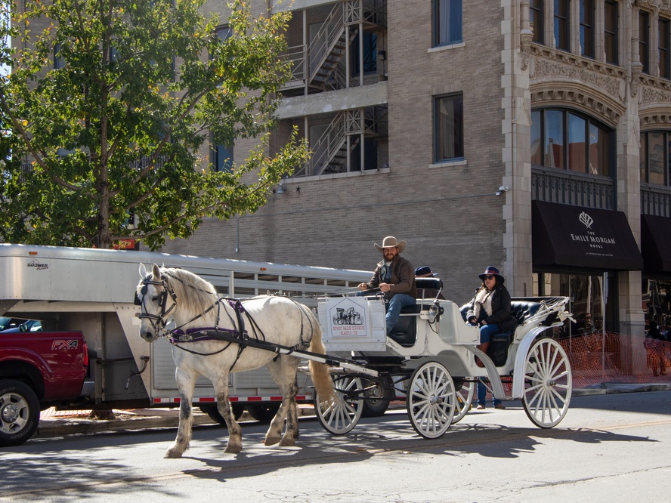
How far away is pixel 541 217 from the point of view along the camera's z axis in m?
25.8

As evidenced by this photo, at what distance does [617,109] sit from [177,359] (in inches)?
862

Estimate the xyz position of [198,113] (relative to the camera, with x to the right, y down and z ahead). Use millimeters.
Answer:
(-2813, -2829, 19549)

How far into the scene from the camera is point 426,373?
11.6m

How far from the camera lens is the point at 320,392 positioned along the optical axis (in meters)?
11.6

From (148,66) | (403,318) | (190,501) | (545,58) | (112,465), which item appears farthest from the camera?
(545,58)

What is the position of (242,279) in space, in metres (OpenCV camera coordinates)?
(-1.54, 0.47, 15.75)

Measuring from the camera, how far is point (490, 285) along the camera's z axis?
13442 mm

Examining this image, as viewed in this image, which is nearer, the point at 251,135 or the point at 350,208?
the point at 251,135

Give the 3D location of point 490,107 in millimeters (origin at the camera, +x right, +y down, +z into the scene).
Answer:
(4232, -3923, 25838)

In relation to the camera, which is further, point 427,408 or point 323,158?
point 323,158

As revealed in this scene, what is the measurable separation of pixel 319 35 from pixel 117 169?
12.9m

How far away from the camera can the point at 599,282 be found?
28.5 m

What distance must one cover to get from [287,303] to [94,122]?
27.4 ft

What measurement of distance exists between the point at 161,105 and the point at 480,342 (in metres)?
8.73

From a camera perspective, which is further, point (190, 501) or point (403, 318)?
point (403, 318)

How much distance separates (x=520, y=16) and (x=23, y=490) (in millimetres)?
20827

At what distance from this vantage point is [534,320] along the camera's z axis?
1305 centimetres

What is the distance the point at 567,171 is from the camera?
2778 centimetres

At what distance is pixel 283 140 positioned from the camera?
30030 millimetres

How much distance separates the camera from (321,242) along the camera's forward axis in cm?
2881

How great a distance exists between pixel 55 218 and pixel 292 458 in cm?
928

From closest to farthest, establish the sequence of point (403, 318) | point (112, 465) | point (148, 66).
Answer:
1. point (112, 465)
2. point (403, 318)
3. point (148, 66)
